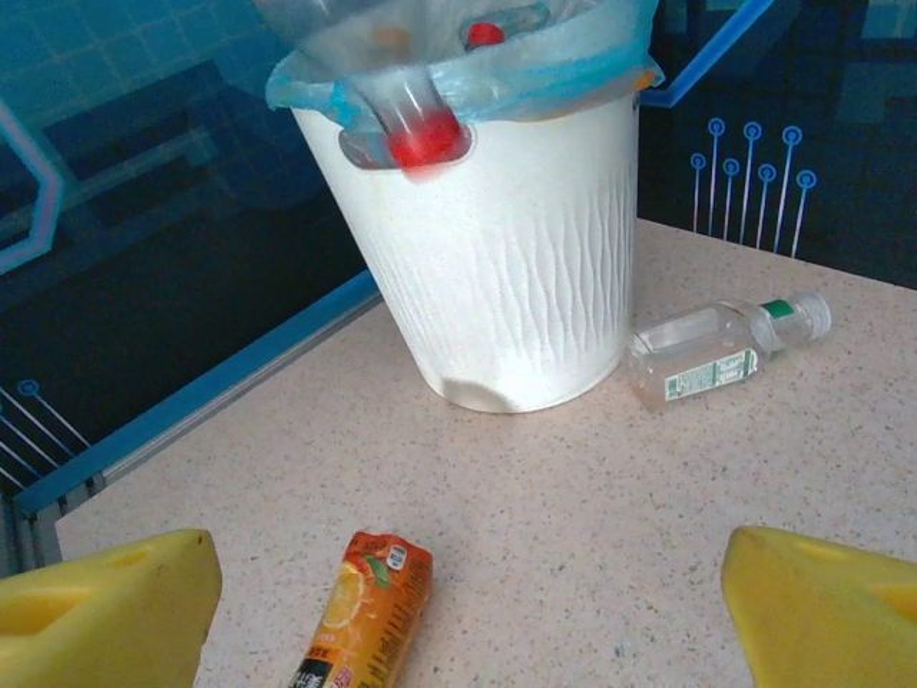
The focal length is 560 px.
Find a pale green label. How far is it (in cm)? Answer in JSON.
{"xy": [724, 371], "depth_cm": 44.4}
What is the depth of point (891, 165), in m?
0.457
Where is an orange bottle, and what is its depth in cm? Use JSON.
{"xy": [364, 634], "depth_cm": 32.6}
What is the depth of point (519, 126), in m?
0.321
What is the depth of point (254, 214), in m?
0.657
